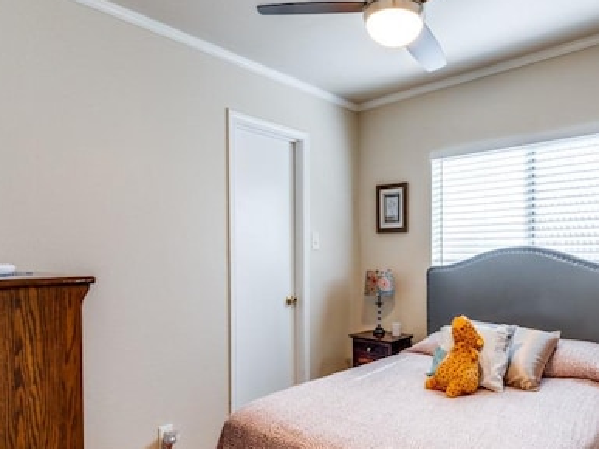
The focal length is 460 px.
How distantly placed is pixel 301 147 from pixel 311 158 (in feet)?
0.40

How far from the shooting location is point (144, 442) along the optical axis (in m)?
2.67

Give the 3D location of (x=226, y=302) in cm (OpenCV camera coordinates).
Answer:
(-45, 52, 310)

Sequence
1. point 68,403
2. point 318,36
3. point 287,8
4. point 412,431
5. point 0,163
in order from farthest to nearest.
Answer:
point 318,36 > point 0,163 > point 287,8 > point 412,431 > point 68,403

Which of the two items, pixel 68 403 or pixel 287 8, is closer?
pixel 68 403

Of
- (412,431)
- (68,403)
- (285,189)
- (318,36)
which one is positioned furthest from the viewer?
(285,189)

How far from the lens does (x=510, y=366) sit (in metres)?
2.15

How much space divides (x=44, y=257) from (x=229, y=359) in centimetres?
124

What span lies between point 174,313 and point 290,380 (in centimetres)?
118

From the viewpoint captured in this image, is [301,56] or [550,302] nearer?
[550,302]

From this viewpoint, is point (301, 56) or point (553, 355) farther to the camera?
point (301, 56)

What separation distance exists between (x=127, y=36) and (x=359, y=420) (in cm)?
235

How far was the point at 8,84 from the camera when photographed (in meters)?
2.40

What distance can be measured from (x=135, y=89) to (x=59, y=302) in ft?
6.36

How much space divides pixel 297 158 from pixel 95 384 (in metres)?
2.07

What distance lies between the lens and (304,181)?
3654mm

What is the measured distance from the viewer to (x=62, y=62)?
2.55 metres

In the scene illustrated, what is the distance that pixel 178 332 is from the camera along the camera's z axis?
286 cm

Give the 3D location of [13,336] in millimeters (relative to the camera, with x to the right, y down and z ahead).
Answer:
(-586, 240, 1056)

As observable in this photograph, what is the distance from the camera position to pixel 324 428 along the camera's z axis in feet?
5.47

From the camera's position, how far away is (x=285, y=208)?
3.64m

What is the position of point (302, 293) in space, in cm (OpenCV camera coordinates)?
(4, 54, 360)

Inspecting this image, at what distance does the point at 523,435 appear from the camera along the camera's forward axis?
1.48m
